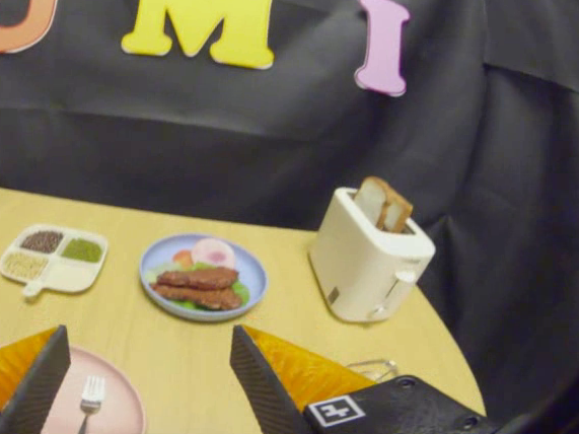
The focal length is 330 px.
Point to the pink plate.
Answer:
(118,425)

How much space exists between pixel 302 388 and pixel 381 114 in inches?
32.66

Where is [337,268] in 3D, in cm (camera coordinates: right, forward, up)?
(8.4, 53.9, -9.6)

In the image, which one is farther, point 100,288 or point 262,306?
point 262,306

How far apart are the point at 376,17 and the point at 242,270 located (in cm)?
76.2

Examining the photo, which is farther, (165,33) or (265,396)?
(165,33)

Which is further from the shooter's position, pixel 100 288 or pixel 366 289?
pixel 366 289

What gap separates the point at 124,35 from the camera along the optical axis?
1.752 feet

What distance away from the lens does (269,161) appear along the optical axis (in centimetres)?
77.8

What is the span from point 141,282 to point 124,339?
0.128m

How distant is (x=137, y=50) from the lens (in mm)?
560

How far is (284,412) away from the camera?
0.087 meters

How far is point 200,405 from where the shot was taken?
0.306 metres

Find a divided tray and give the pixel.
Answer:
[54, 259]

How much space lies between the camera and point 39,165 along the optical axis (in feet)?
1.956

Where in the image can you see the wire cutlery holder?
[376, 369]

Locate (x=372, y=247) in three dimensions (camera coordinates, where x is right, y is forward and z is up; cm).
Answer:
(12.4, 46.0, -5.1)

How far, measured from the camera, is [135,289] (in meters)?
0.438

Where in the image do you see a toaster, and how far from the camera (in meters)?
(369, 259), 0.466 meters

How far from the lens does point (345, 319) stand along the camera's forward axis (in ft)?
1.678

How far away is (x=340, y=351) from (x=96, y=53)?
0.801m
